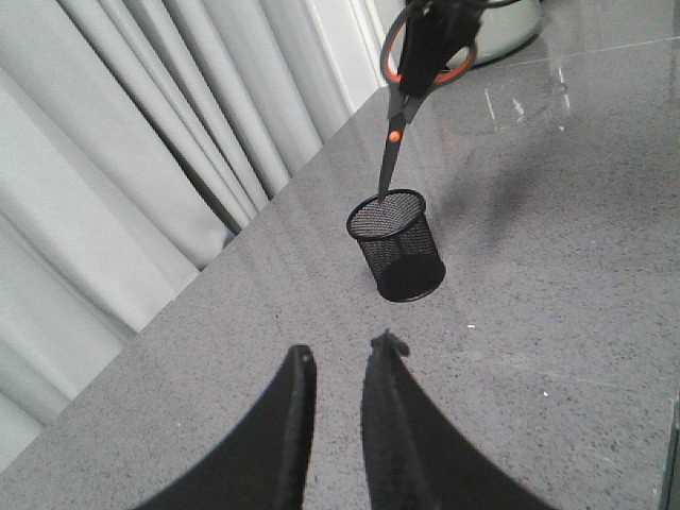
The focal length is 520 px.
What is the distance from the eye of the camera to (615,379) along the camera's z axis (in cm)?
42.1

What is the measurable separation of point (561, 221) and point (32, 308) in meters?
0.623

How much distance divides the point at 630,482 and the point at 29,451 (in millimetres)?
615

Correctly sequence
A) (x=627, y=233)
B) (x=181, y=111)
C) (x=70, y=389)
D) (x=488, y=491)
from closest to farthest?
(x=488, y=491)
(x=627, y=233)
(x=70, y=389)
(x=181, y=111)

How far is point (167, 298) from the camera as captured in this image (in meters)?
0.761

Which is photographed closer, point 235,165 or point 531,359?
point 531,359

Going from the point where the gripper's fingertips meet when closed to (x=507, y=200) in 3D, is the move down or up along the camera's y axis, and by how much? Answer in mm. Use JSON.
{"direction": "up", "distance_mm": 76}

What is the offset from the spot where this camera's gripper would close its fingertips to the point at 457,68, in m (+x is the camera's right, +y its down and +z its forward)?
(0.098, -0.171, 0.323)

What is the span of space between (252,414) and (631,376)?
0.424 m

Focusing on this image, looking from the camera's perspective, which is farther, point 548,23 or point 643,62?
point 548,23

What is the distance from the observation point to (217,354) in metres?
0.631

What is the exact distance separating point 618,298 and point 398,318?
21.2cm

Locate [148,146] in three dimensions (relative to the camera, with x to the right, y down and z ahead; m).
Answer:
(-0.276, -0.126, 0.754)

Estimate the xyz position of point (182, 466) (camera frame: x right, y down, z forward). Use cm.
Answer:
(-15.3, 22.5, 51.1)

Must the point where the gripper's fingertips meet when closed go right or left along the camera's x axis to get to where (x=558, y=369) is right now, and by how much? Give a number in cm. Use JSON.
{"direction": "right", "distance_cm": 18.5}

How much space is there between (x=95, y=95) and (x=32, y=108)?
0.102m

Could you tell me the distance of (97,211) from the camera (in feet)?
2.176

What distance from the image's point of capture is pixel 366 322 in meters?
0.582

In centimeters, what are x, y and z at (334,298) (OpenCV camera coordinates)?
(-0.8, 7.8, 63.7)

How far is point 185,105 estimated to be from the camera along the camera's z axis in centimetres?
78.2

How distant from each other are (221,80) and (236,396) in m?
0.510

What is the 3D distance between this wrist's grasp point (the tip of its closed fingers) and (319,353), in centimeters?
46.4

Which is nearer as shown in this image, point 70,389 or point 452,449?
point 452,449

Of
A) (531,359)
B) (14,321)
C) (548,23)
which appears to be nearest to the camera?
(531,359)

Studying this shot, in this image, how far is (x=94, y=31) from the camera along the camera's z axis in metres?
0.674

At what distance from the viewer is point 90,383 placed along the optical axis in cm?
67.3

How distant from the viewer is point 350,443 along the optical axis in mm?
465
